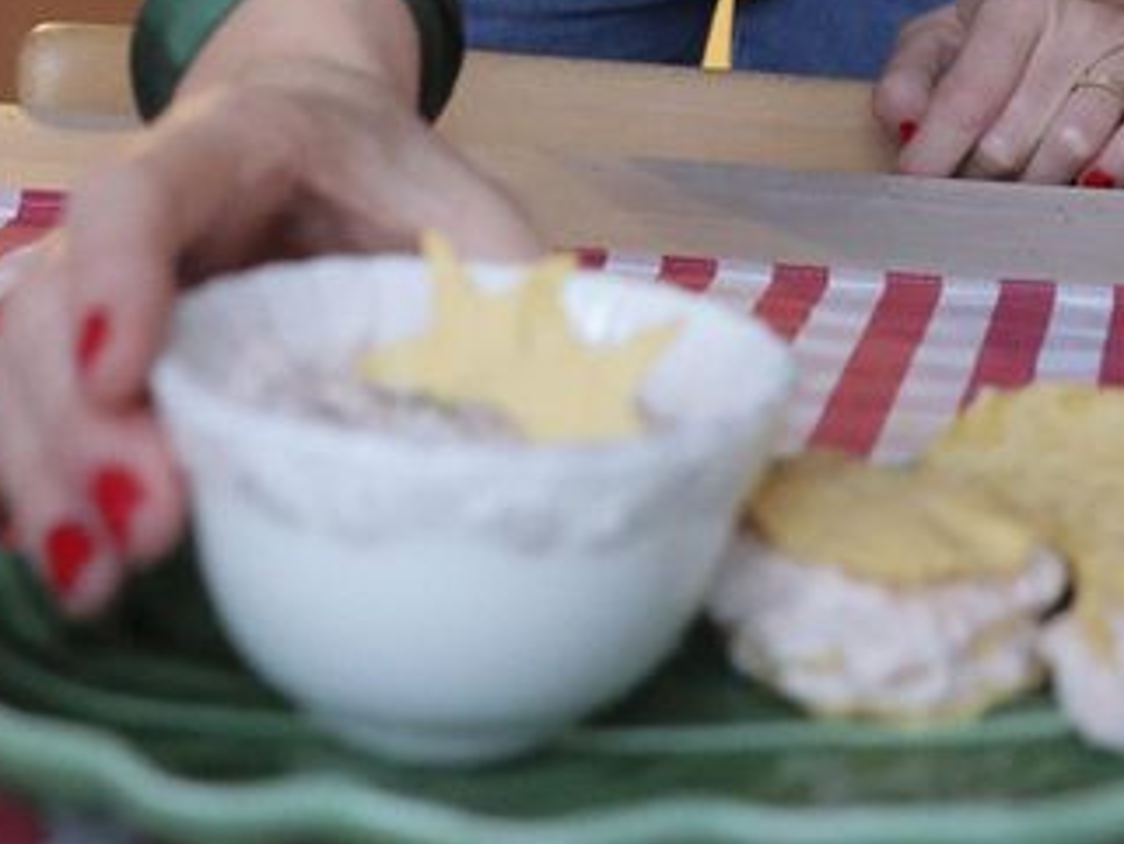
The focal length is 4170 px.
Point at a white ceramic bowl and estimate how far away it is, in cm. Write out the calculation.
Position in the image: (449, 516)
Opposite edges: (190, 488), (730, 530)
Size in pixels = √((730 − 190)² + (530 − 488)²) = 542 px
Actual size ≈ 9.3 cm
Depth = focal length × actual size ÷ size in pixels = 4170 × 9.3 ÷ 542 = 71.6 cm
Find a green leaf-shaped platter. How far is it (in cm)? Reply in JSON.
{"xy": [831, 786], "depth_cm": 73.4}
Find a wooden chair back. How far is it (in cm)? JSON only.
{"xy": [702, 117], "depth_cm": 135.0}
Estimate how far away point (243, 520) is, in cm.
72.1
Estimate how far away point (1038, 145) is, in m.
1.306
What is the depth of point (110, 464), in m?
0.733
